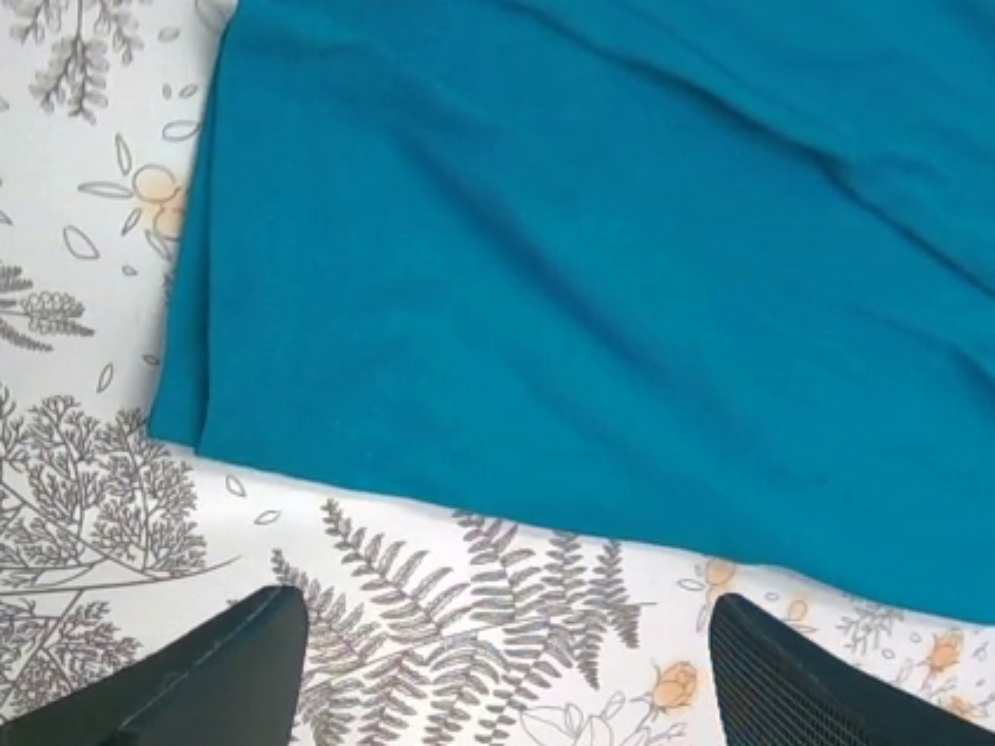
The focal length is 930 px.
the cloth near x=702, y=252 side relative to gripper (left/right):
Right
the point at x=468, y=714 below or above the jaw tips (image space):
Below
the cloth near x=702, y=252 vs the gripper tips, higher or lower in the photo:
Higher
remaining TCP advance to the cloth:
6 in
